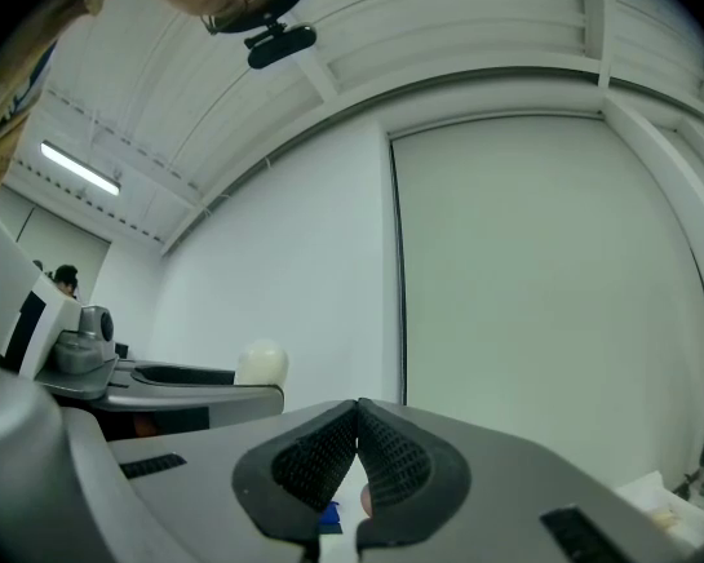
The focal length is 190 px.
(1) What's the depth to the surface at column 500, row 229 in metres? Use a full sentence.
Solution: In camera coordinates, the surface at column 500, row 229 has a depth of 0.635 m.
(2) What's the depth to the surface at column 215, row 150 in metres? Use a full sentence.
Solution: In camera coordinates, the surface at column 215, row 150 has a depth of 1.528 m.
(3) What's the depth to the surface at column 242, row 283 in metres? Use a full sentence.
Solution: In camera coordinates, the surface at column 242, row 283 has a depth of 0.990 m.
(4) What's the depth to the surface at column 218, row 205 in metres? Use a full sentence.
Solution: In camera coordinates, the surface at column 218, row 205 has a depth of 1.924 m.
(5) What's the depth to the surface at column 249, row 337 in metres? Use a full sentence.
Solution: In camera coordinates, the surface at column 249, row 337 has a depth of 0.790 m.
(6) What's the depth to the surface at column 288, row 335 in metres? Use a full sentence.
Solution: In camera coordinates, the surface at column 288, row 335 has a depth of 0.684 m.
